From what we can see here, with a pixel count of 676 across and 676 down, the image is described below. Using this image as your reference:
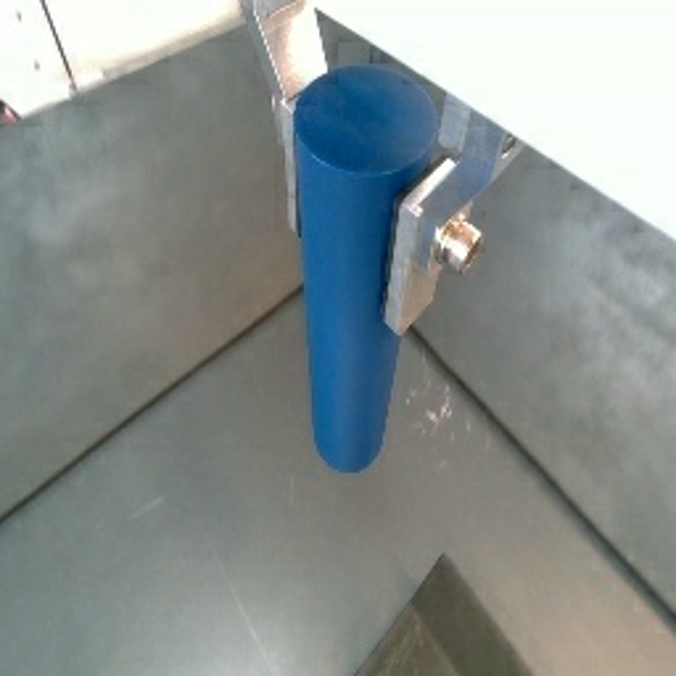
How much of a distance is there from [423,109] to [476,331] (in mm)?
294

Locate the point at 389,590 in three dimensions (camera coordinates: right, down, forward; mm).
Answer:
(47, 147, 323)

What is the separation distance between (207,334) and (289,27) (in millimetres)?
319

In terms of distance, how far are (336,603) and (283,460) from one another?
3.98 inches

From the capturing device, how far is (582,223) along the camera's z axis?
0.348 meters

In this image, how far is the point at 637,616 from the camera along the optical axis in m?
0.315

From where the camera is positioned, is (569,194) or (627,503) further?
(569,194)

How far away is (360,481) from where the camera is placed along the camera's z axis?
364 millimetres

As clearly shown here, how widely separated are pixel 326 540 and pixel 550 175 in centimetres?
30.7

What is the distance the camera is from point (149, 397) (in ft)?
1.286

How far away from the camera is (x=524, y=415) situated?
36.9 cm

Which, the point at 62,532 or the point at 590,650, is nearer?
the point at 590,650

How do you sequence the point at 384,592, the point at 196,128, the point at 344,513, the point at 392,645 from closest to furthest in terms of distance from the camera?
1. the point at 392,645
2. the point at 384,592
3. the point at 344,513
4. the point at 196,128

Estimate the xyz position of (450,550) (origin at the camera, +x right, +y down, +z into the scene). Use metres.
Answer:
(0.098, 0.129, 0.336)

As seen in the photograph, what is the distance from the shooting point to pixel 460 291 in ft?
1.333

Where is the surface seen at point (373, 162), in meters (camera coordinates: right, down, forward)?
(0.012, -0.037, 0.115)

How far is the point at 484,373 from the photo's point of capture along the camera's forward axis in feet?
1.284

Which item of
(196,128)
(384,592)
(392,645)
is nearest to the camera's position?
(392,645)

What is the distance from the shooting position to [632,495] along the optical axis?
1.059ft

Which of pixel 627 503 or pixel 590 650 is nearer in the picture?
pixel 590 650

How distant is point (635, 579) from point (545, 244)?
0.217 m

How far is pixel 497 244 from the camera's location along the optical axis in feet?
1.275

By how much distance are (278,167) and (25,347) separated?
0.863 feet
